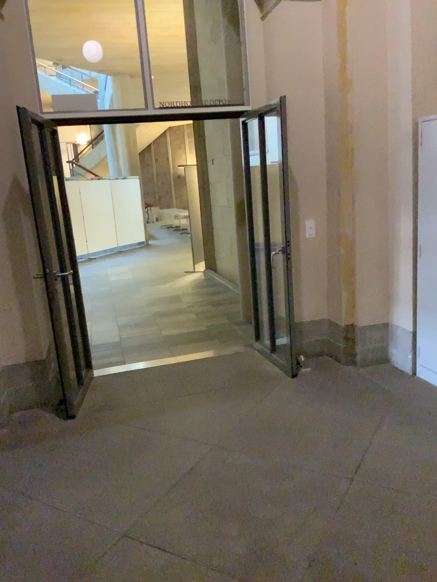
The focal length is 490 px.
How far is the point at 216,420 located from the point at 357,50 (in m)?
2.88

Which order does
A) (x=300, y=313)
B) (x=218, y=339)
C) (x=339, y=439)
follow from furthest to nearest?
(x=218, y=339) > (x=300, y=313) > (x=339, y=439)

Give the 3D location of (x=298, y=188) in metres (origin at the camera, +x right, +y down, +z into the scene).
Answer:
(0.66, -0.79, 3.98)

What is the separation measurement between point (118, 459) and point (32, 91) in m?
2.73

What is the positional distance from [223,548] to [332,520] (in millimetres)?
517

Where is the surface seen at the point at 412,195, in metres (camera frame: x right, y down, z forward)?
(1.43, -0.65, 3.56)

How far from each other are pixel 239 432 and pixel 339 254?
1.76 metres

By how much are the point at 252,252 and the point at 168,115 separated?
4.73 feet

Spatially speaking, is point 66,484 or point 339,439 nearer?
point 66,484

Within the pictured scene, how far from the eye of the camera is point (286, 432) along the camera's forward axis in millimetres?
3027

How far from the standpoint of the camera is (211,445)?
2947 millimetres

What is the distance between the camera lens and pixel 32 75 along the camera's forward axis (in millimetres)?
3650

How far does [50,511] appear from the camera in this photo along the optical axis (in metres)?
2.46

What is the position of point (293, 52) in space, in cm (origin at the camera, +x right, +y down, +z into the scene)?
(60, -184, 385)

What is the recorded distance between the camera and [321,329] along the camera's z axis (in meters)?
4.30

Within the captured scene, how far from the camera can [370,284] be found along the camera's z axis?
3.85 metres

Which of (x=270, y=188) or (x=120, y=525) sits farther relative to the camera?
(x=270, y=188)

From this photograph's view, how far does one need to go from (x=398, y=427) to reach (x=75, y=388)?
2.42 m

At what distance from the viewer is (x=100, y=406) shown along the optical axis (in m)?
3.61

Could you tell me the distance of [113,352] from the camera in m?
4.68

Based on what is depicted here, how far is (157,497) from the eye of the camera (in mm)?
2490

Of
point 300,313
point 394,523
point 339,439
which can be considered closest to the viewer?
point 394,523

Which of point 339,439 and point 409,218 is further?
point 409,218
